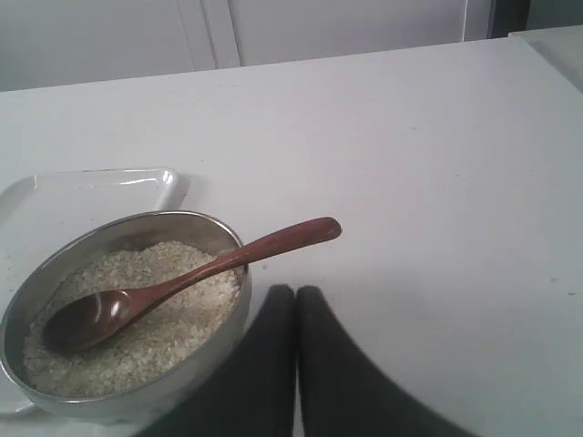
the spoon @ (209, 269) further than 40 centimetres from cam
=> No
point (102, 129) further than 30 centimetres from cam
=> Yes
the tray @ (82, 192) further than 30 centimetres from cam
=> Yes
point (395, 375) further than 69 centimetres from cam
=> No
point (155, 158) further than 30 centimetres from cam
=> Yes
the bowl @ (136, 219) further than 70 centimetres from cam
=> No
